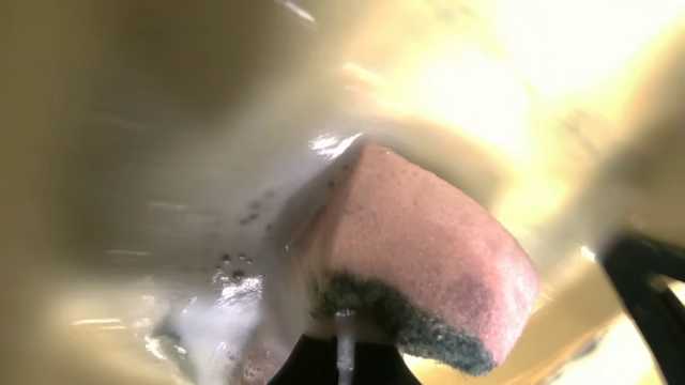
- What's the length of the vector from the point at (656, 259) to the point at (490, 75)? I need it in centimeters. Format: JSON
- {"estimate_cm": 10.2}
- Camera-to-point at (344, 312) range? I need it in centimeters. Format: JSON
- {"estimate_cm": 8.4}
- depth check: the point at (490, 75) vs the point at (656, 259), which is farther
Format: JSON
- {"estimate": "point at (656, 259)"}
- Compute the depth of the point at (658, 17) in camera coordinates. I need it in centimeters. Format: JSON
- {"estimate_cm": 8.1}
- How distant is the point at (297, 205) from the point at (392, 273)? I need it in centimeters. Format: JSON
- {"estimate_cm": 2.9}
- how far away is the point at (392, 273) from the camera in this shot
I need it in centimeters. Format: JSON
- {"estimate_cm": 8.5}
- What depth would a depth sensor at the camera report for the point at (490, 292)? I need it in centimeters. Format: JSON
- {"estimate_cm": 9.4}
